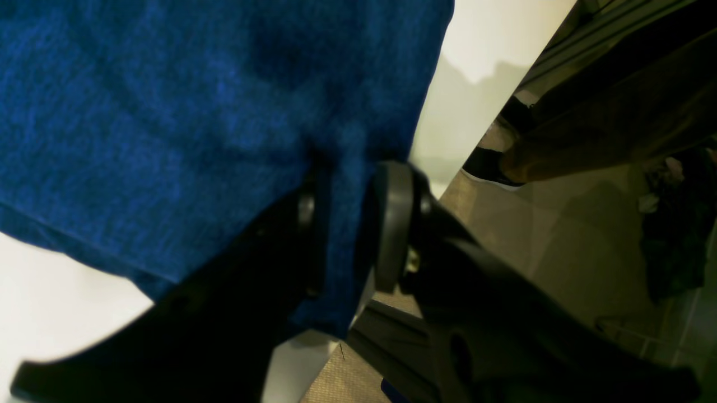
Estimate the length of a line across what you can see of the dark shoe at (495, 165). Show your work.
Actual size: about 11.6 cm
Edge pixels: (491, 182), (499, 152)
Size in pixels = sqrt((499 - 491)^2 + (182 - 152)^2) = 31 px
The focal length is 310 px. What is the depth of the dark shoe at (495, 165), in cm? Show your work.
Depth = focal length * actual size / size in pixels = 310 * 11.6 / 31 = 116.0 cm
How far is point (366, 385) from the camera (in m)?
0.900
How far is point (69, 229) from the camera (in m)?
0.102
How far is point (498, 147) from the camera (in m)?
1.187
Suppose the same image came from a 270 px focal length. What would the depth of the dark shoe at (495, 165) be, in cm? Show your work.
Depth = focal length * actual size / size in pixels = 270 * 11.6 / 31 = 101.0 cm
